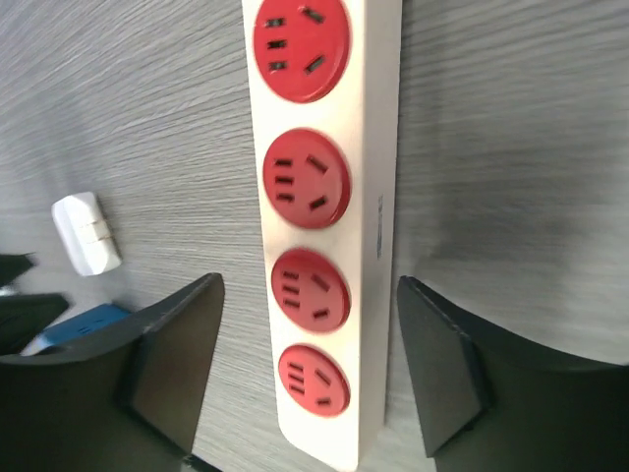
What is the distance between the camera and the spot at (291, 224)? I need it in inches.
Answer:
approximately 5.5 in
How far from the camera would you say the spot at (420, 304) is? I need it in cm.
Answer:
approximately 11.9 cm
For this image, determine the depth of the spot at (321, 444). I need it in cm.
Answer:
approximately 17.9 cm
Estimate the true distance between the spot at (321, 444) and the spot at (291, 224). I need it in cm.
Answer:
approximately 10.9 cm
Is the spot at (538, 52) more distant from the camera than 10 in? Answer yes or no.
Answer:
no
